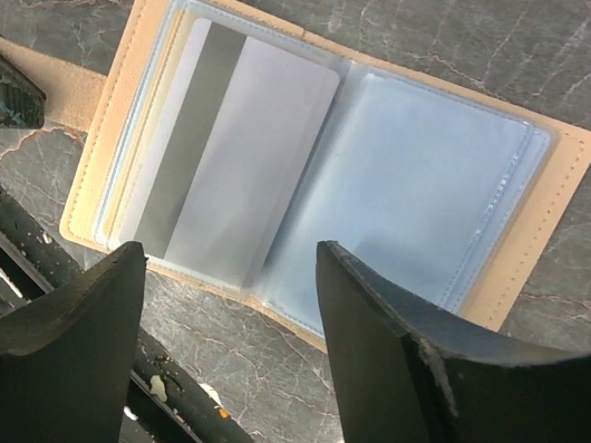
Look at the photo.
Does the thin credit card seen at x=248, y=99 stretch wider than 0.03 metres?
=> Yep
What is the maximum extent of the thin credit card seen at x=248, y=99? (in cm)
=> 8.8 centimetres
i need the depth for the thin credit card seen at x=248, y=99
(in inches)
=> 6.7 inches
